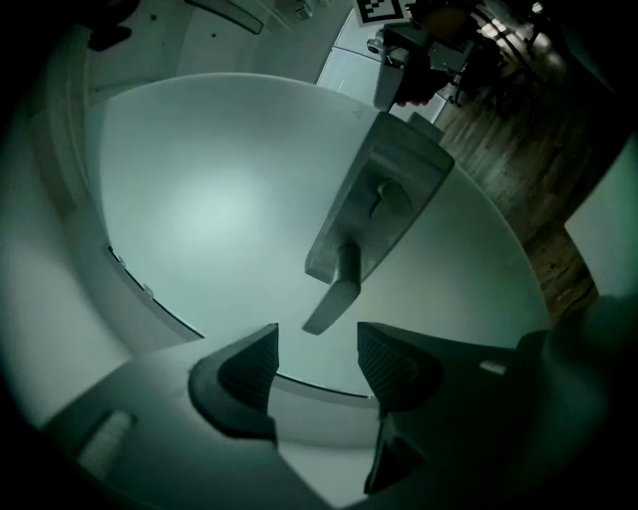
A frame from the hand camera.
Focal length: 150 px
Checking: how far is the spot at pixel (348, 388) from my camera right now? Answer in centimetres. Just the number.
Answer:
56.6
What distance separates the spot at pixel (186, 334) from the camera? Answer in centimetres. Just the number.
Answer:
48.9
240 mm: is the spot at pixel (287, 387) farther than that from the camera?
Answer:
Yes.
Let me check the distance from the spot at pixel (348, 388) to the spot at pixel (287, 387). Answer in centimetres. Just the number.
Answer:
28.8
